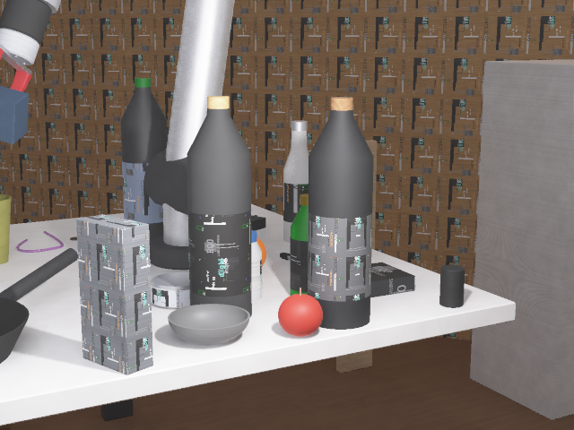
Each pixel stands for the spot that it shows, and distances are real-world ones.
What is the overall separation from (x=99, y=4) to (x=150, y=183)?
9.053 ft

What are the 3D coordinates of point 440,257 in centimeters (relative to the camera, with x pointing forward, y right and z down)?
(373.0, 65.1, 18.0)

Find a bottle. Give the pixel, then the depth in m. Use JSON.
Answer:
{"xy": [220, 211], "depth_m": 1.187}

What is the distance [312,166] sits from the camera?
3.868ft

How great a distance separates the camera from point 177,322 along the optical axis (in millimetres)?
1174

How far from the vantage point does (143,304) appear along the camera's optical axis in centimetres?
104.3

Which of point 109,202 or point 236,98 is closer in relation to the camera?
point 236,98

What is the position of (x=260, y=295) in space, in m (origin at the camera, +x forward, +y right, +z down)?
(1.338, -0.040, 0.122)

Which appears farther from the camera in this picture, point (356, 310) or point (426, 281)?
point (426, 281)

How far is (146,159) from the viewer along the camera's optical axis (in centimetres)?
164.9

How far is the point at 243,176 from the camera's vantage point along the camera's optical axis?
119.5 cm

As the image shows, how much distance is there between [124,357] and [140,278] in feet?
0.316

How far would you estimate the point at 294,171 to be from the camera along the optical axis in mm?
1662

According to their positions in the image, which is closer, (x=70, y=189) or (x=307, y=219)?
(x=307, y=219)

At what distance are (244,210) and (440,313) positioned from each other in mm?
322

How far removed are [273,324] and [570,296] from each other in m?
1.950

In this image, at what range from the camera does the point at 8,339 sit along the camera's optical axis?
105.6cm

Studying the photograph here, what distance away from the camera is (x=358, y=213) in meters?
1.174
